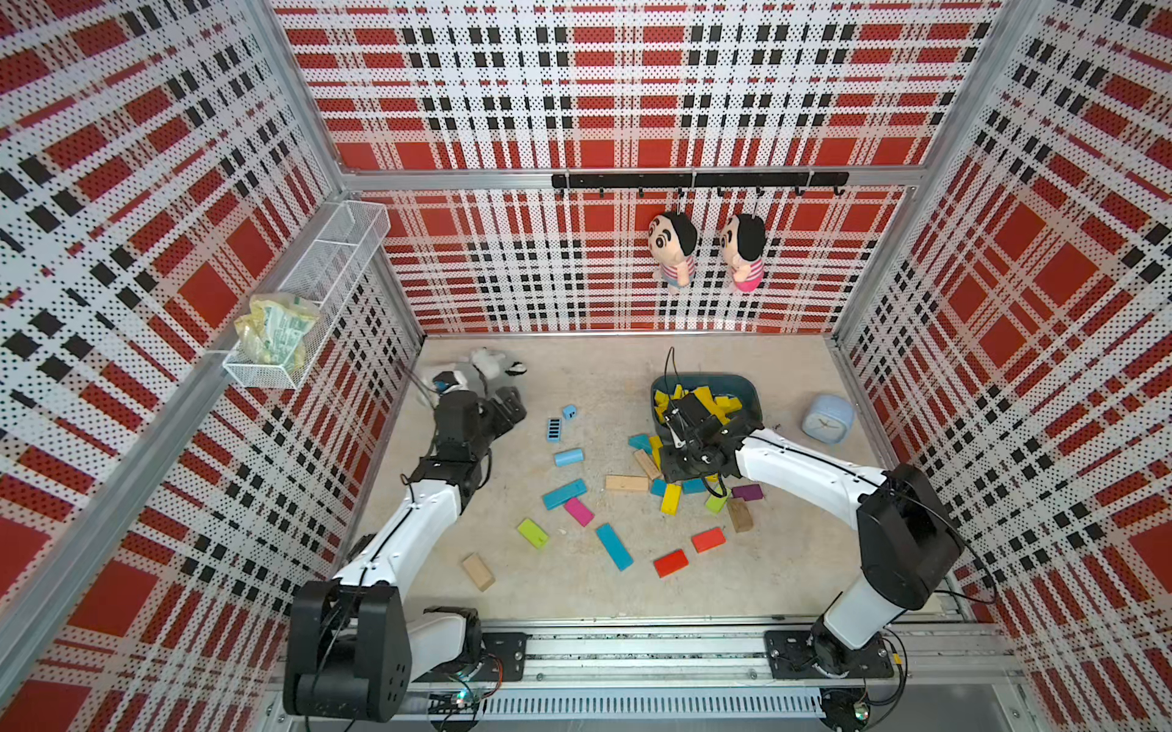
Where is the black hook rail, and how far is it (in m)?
(560, 182), 0.897 m
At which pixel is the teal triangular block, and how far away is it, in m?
(641, 441), 0.996 m
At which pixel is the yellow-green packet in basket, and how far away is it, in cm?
(274, 327), 63.7 cm
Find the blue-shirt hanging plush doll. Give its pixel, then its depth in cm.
(672, 236), 92.6 cm
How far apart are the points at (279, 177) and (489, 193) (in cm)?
36.7
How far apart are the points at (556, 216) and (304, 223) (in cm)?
48.5
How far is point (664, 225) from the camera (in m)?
0.946
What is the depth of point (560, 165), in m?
0.912
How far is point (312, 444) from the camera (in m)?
0.846
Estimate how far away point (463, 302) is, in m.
1.206
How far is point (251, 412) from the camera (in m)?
0.702
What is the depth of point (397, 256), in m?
1.078
